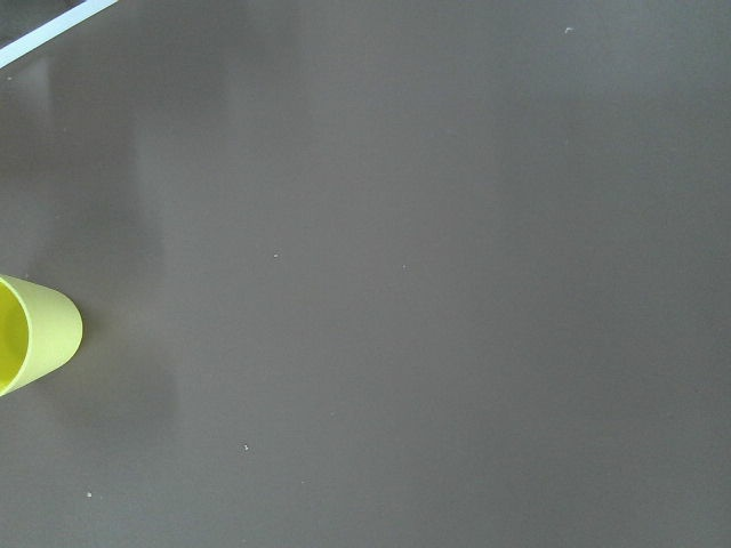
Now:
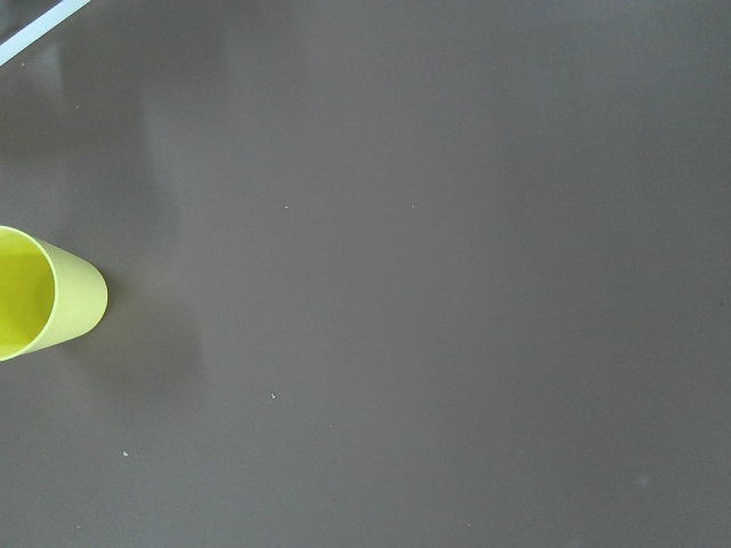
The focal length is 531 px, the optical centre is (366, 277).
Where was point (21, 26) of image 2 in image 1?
[10, 38]
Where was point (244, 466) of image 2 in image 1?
[212, 515]
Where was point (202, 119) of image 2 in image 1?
[196, 154]
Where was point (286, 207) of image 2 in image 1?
[275, 253]
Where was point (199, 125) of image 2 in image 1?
[192, 160]
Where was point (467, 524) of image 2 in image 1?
out of view
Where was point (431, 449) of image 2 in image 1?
[402, 510]
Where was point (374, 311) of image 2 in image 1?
[356, 367]
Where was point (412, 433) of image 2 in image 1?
[385, 493]
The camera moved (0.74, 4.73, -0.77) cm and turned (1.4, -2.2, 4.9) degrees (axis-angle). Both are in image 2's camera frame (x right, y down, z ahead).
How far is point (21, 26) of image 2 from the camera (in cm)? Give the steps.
In image 1: (10, 38)
Lens distortion: small
With the camera's turn undone = (10, 38) rotated by (-1.4, 2.2, -4.9) degrees = (24, 88)
Shift in y = 88 - 26 = 62 px
Pixels from centre = 88 - 277 = -189 px
Depth = (focal length * move down - pixels from centre * move ahead) / shift = (531 * 4.73 - (-189) * (-0.77)) / 62 = (2511.63 - 145.53) / 62 = 2366.1 / 62 = 38.2 cm
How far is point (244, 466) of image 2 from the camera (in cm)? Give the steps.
In image 1: (212, 515)
Lens distortion: small
With the camera's turn undone = (212, 515) rotated by (-1.4, 2.2, -4.9) degrees = (254, 540)
Shift in y = 540 - 466 = 74 px
Pixels from centre = 540 - 277 = 263 px
Depth = (focal length * move down - pixels from centre * move ahead) / shift = (531 * 4.73 - 263 * (-0.77)) / 74 = (2511.63 - (-202.51)) / 74 = 2714.14 / 74 = 36.7 cm
